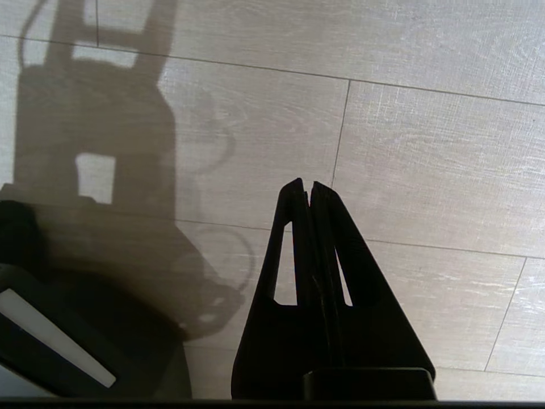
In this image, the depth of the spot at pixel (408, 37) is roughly 40.0 centimeters.
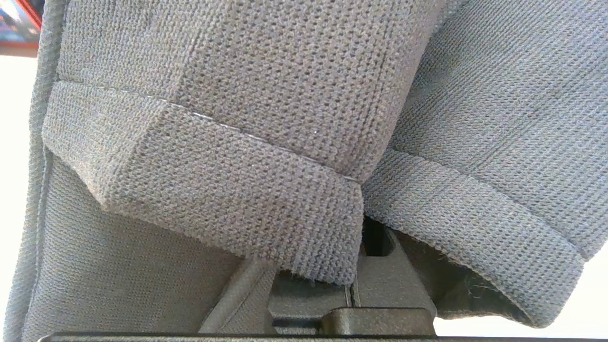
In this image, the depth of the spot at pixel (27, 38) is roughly 71.5 centimeters.
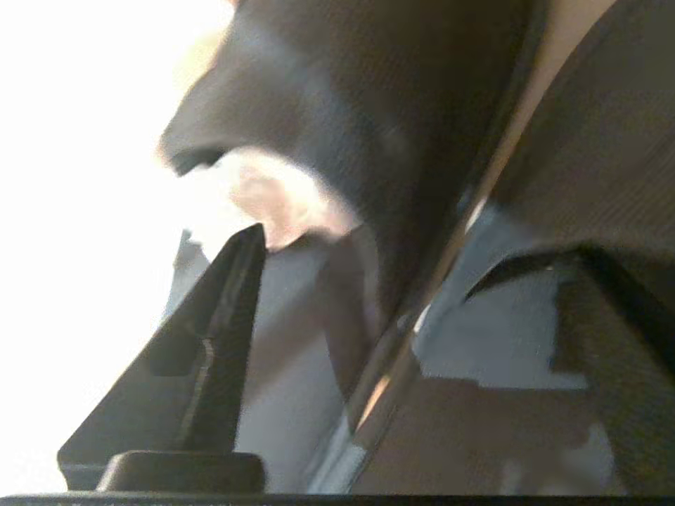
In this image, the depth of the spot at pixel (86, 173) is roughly 27.9 centimeters.
